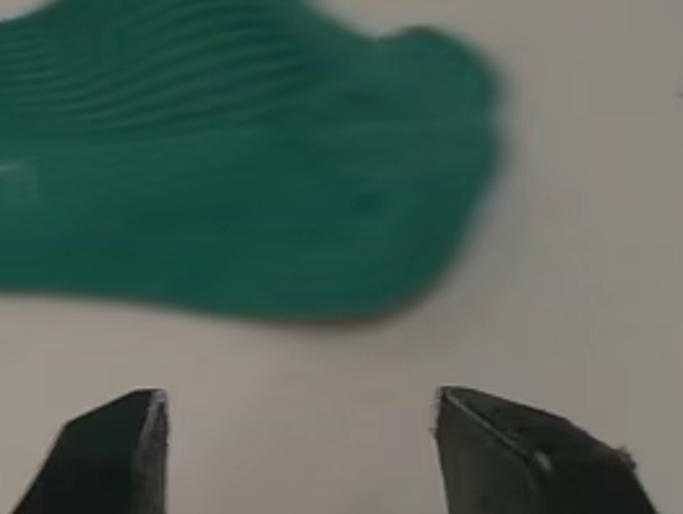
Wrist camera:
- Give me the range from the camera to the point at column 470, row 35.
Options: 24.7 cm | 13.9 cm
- 24.7 cm
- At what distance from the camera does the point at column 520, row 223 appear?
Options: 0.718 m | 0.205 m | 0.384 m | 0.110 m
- 0.205 m
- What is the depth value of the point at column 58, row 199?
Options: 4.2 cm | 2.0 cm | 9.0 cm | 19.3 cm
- 19.3 cm
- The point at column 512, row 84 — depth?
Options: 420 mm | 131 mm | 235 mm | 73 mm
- 235 mm
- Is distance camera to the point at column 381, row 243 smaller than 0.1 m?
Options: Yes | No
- No
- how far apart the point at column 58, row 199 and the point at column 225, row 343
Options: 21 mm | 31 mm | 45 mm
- 45 mm
